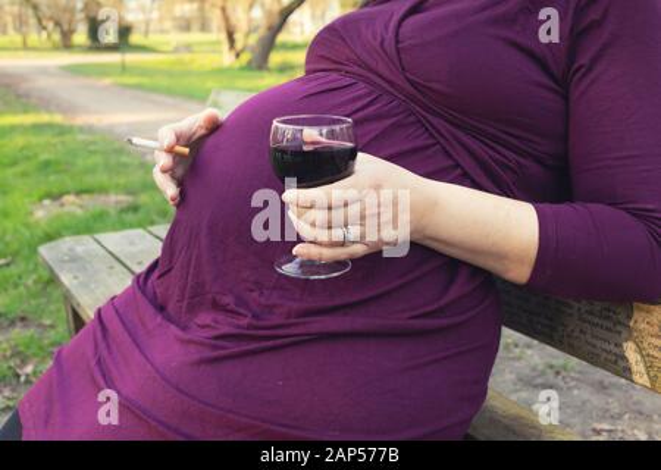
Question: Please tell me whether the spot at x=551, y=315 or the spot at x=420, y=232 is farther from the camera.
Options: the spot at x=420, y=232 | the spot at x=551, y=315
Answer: the spot at x=551, y=315

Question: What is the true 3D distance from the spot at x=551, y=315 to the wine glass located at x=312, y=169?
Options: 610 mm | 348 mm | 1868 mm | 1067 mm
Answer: 348 mm

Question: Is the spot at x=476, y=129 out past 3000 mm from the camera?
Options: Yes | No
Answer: No

